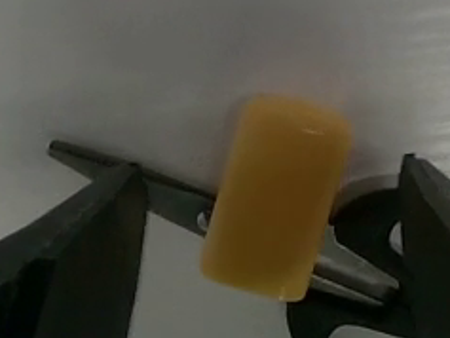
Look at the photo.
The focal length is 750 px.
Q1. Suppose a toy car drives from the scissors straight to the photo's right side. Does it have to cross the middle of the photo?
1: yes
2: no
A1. 2

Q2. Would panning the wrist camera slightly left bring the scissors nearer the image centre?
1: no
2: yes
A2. 1

